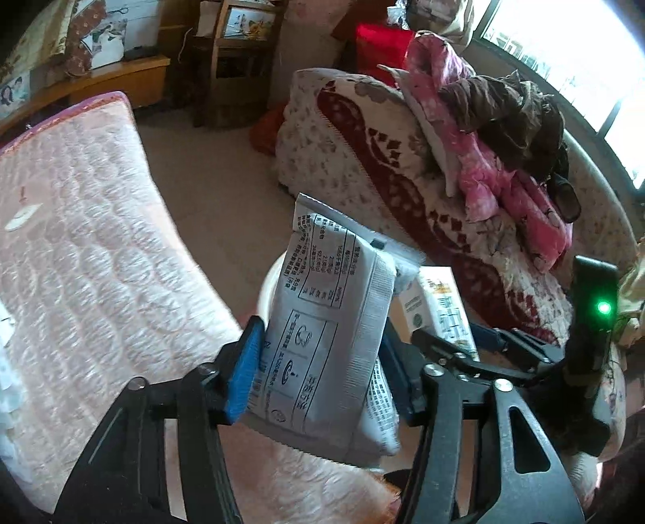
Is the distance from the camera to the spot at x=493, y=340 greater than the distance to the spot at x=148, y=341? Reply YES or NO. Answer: YES.
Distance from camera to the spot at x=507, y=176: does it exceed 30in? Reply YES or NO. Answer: NO.
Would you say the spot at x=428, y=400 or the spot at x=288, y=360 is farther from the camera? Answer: The spot at x=288, y=360, it's more distant.
